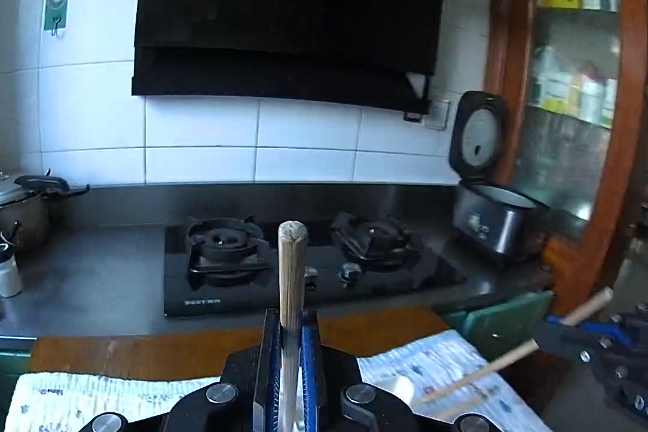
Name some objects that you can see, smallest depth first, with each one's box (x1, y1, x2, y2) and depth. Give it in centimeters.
1. black gas stove: [164, 212, 463, 317], 83.2 cm
2. black rice cooker: [453, 180, 548, 264], 93.2 cm

